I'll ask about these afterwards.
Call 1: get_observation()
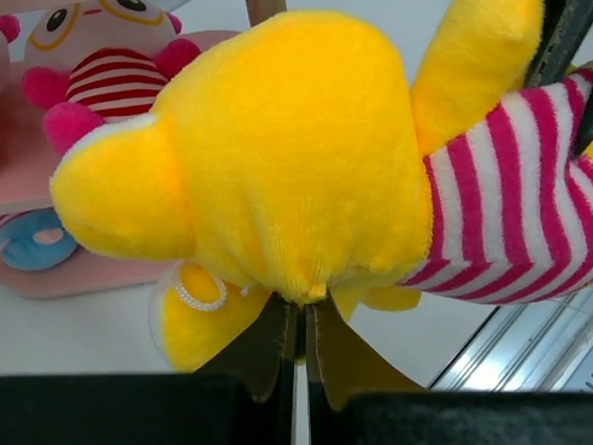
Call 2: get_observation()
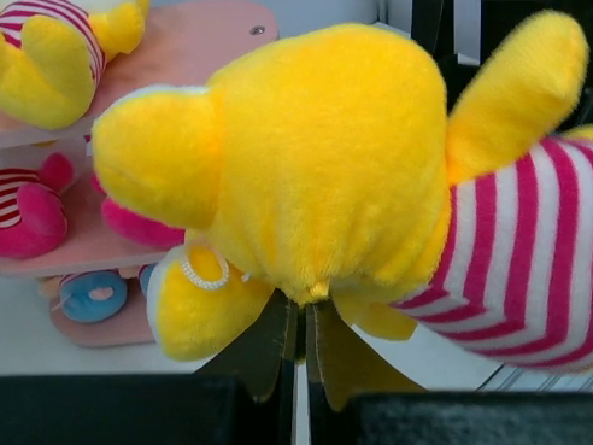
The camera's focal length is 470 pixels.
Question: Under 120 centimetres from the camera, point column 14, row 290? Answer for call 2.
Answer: Yes

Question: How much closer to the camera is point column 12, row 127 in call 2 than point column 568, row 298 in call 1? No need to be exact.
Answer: 13 centimetres

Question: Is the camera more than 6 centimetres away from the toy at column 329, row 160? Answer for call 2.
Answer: Yes

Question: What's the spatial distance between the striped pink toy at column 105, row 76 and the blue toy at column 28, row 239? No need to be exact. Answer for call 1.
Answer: Roughly 23 centimetres

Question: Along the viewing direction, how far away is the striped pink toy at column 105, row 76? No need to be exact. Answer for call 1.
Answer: Roughly 35 centimetres

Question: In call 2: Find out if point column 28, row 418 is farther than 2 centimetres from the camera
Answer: Yes

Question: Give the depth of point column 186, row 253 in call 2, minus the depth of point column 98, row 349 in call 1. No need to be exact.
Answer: -37 centimetres

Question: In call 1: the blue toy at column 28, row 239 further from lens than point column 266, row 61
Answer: Yes

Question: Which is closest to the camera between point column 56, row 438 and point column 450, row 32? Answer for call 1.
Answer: Point column 56, row 438

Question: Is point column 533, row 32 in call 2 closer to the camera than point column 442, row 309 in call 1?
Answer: Yes

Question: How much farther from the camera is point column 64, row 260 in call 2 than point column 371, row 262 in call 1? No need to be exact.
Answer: 36 centimetres

